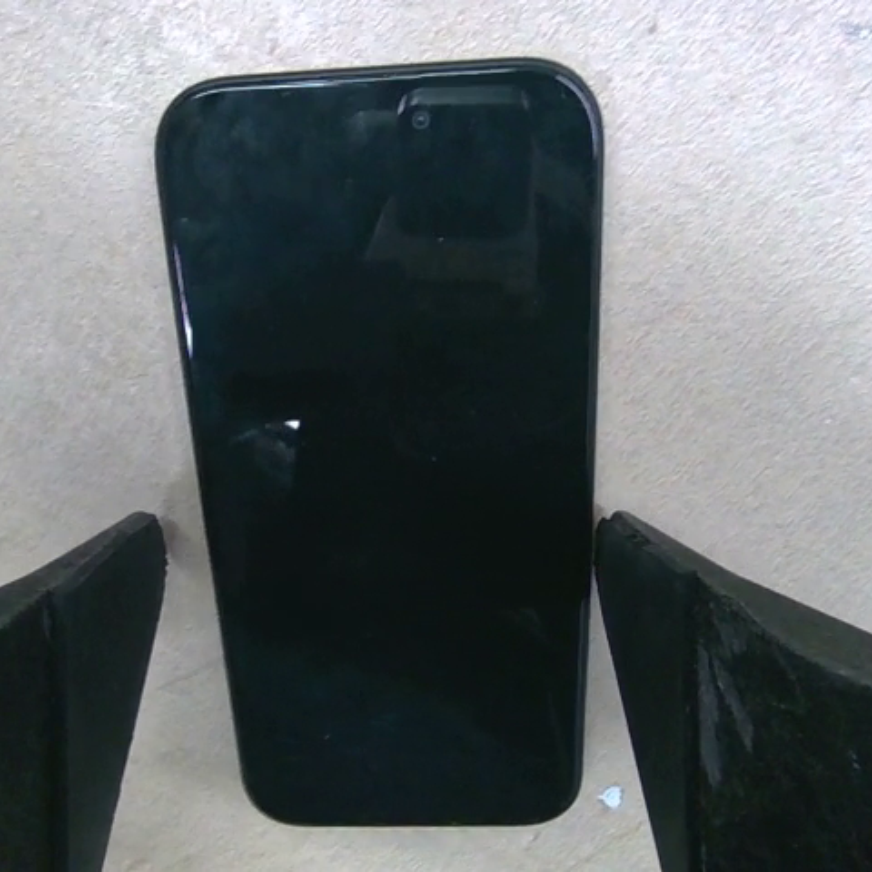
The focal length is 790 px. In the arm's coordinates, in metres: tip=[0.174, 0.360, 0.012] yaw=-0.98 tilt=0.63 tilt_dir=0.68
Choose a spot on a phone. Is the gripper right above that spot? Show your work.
Phone: pixel (382, 191)
Going straight down, the gripper lands at: (380, 529)
Offset right in the image ≈ 0.000 m
Offset up in the image ≈ 0.060 m
Image right, in the arm's axes = (cos(yaw), sin(yaw)) = (cos(-0.98), sin(-0.98)) = (0.557, -0.830)
Image up, in the arm's axes = (-sin(yaw), cos(yaw)) = (0.830, 0.557)
Move = offset right × image right + offset up × image up = 0.000 × (0.557, -0.830) + 0.060 × (0.830, 0.557) = (0.050, 0.033) m
Target = tip + move = (0.174, 0.360) + (0.050, 0.033) = (0.224, 0.393) m
Length of the move = √(0.050² + 0.033²) = 0.060 m
Lined up (within 0.02 m)? 0.060 ≥ 0.02, so no
